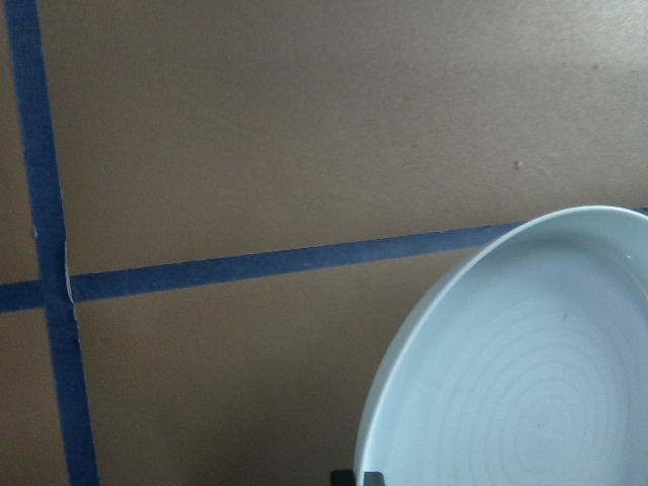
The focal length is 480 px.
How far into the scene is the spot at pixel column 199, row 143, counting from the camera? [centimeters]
18.7 centimeters
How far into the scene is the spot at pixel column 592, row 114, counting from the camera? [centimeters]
25.3 centimeters
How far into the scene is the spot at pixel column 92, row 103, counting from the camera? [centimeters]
17.6 centimeters
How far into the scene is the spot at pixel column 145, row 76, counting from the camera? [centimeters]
17.9 centimeters
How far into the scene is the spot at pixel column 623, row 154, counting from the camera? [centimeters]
26.4 centimeters
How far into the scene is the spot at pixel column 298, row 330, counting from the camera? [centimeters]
20.8 centimeters
